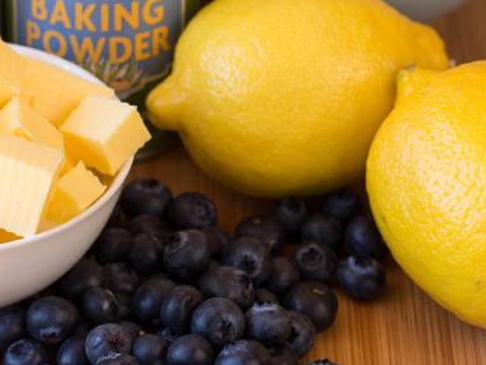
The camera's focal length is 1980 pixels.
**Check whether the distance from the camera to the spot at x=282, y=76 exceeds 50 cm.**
yes

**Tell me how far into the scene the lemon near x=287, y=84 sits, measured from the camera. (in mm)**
599 mm

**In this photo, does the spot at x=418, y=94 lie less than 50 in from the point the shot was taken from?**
yes

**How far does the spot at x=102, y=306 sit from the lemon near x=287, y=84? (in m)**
0.088 m

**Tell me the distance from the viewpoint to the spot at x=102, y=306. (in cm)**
57.5 cm

